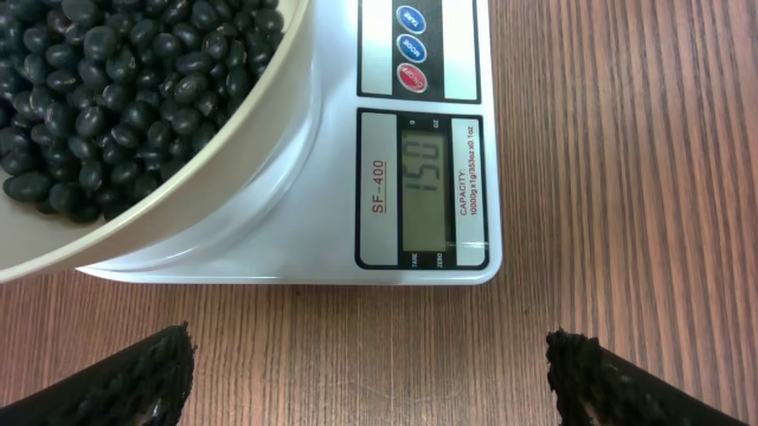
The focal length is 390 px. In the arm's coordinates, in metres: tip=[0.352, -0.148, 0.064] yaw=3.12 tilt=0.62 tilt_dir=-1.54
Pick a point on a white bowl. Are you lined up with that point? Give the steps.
White bowl: at (62, 250)
Where the gripper would land, going straight down: (382, 317)
Error right in the image ≈ -0.057 m
Error up in the image ≈ 0.022 m
Image right, in the arm's axes = (cos(yaw), sin(yaw)) = (cos(3.12), sin(3.12)) = (-1.000, 0.022)
Image up, in the arm's axes = (-sin(yaw), cos(yaw)) = (-0.022, -1.000)
Move = error right · image right + error up · image up = -0.057 · (-1.000, 0.022) + 0.022 · (-0.022, -1.000) = (0.057, -0.023) m
Target = tip + move = (0.352, -0.148) + (0.057, -0.023) = (0.409, -0.171) m
Length of the move = √(0.057² + (-0.023)²) = 0.061 m
Lined up (within 0.02 m)? 0.061 ≥ 0.02, so no
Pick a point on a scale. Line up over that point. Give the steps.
Scale: at (367, 208)
Where the gripper would land, going straight down: (382, 317)
Error right in the image ≈ -0.006 m
Error up in the image ≈ 0.045 m
Image right, in the arm's axes = (cos(yaw), sin(yaw)) = (cos(3.12), sin(3.12)) = (-1.000, 0.022)
Image up, in the arm's axes = (-sin(yaw), cos(yaw)) = (-0.022, -1.000)
Move = error right · image right + error up · image up = -0.006 · (-1.000, 0.022) + 0.045 · (-0.022, -1.000) = (0.005, -0.045) m
Target = tip + move = (0.352, -0.148) + (0.005, -0.045) = (0.357, -0.193) m
Length of the move = √(0.005² + (-0.045)²) = 0.045 m
Lined up before moving (within 0.02 m)? 0.045 ≥ 0.02, so no
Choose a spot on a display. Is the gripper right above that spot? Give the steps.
Display: at (424, 143)
Where the gripper would land, going straight down: (382, 317)
Error right in the image ≈ 0.017 m
Error up in the image ≈ 0.074 m
Image right, in the arm's axes = (cos(yaw), sin(yaw)) = (cos(3.12), sin(3.12)) = (-1.000, 0.022)
Image up, in the arm's axes = (-sin(yaw), cos(yaw)) = (-0.022, -1.000)
Move = error right · image right + error up · image up = 0.017 · (-1.000, 0.022) + 0.074 · (-0.022, -1.000) = (-0.019, -0.074) m
Target = tip + move = (0.352, -0.148) + (-0.019, -0.074) = (0.333, -0.222) m
Length of the move = √((-0.019)² + (-0.074)²) = 0.076 m
Lined up (within 0.02 m)? 0.076 ≥ 0.02, so no
